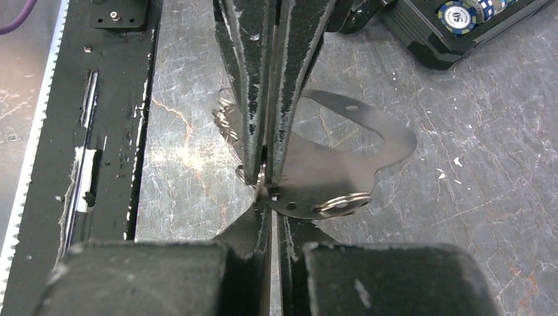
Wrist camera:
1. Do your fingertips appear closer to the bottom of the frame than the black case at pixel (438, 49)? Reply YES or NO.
YES
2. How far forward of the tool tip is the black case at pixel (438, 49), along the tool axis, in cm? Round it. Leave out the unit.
19
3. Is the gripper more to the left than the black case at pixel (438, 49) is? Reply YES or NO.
YES
